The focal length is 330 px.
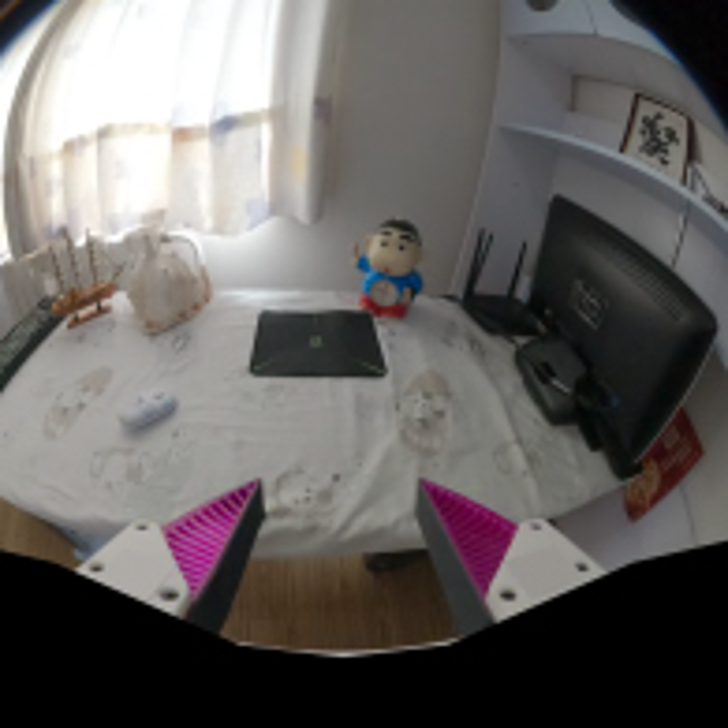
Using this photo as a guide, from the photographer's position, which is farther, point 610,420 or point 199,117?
point 199,117

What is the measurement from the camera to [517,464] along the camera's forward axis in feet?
1.63

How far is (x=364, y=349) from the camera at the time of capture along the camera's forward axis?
0.65 meters

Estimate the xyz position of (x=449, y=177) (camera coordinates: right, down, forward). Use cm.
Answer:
(26.4, -55.4, 83.7)

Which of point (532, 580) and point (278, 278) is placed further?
point (278, 278)

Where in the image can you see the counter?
[375,449]

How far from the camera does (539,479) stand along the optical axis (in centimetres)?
47.7

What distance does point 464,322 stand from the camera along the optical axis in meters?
0.80

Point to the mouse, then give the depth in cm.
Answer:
[151, 412], 42.3 cm

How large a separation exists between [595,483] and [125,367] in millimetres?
933

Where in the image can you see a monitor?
(625,311)

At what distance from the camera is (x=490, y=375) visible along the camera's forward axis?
66.2cm

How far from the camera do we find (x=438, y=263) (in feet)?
3.38

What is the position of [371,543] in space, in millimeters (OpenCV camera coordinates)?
(13, 237, 387)

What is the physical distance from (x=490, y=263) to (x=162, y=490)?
1.10 meters

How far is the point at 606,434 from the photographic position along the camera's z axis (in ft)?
1.70

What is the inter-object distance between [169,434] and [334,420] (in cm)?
26.1

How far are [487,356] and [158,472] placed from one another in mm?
682

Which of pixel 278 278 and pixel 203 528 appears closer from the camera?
pixel 203 528

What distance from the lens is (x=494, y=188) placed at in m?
0.84
